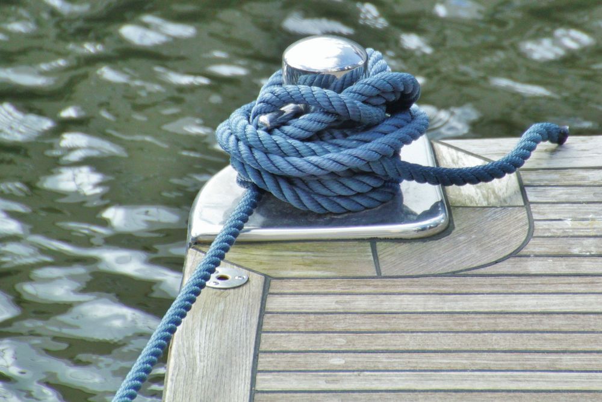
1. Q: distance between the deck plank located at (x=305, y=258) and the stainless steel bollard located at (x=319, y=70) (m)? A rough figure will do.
around 0.19 m
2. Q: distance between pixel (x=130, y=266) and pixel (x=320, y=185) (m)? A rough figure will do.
around 0.41 m
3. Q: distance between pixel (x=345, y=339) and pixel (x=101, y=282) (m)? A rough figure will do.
around 0.50 m
